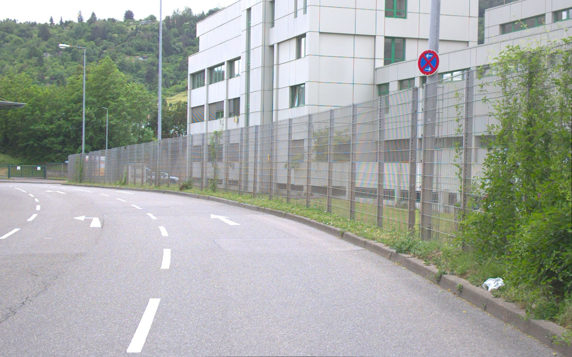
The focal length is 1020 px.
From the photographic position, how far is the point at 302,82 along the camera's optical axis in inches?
2975

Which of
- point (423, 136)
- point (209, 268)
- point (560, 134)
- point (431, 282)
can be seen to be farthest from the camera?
point (423, 136)

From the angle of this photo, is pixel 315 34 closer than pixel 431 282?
No

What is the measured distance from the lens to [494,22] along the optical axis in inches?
2687

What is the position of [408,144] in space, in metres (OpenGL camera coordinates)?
(2.14, 0.52, -17.63)

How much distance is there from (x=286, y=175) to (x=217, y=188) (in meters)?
12.1

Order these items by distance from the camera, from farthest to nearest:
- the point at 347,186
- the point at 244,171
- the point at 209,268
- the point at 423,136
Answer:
the point at 244,171 → the point at 347,186 → the point at 423,136 → the point at 209,268

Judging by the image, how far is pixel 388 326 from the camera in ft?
31.0

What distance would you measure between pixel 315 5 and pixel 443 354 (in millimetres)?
66218

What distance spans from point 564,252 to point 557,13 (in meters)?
54.7

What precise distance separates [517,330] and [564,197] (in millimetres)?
1302

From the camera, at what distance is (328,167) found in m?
25.2

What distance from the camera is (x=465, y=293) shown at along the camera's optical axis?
440 inches

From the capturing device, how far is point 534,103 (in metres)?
10.7

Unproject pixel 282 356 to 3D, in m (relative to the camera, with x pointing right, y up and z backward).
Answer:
(-0.02, -1.41, -7.98)

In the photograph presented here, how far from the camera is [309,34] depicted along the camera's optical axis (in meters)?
73.9

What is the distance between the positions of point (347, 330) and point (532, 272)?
6.32 feet

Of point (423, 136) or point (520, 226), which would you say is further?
point (423, 136)

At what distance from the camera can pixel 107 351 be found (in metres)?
8.22

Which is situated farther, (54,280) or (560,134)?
(54,280)

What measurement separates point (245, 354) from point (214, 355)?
27cm

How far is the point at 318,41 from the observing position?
7197 centimetres

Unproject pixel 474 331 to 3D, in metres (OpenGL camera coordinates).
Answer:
(1.73, -1.41, -9.27)
